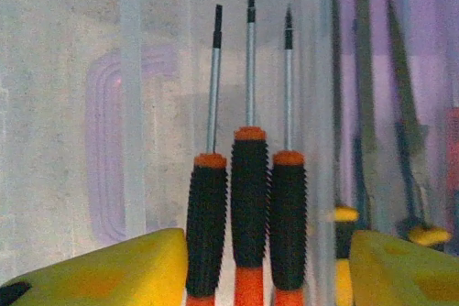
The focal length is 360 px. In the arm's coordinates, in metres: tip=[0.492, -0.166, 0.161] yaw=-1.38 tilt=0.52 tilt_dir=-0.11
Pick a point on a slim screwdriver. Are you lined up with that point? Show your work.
Slim screwdriver: pixel (249, 175)
Where the gripper would land: (255, 224)
Gap right in the picture: about -0.002 m
Gap up in the picture: about 0.016 m
Picture right, in the arm's axes = (cos(yaw), sin(yaw)) = (cos(-1.38), sin(-1.38)) = (0.190, -0.982)
Picture up, in the arm's axes = (-sin(yaw), cos(yaw)) = (0.982, 0.190)
Move = gap right * picture right + gap up * picture up = -0.002 * (0.190, -0.982) + 0.016 * (0.982, 0.190) = (0.015, 0.005) m
Goal = tip + move = (0.492, -0.166) + (0.015, 0.005) = (0.507, -0.161) m
Length of the move = sqrt(0.015^2 + 0.005^2) = 0.016 m
Lined up (within 0.02 m)? 0.016 < 0.02, so yes
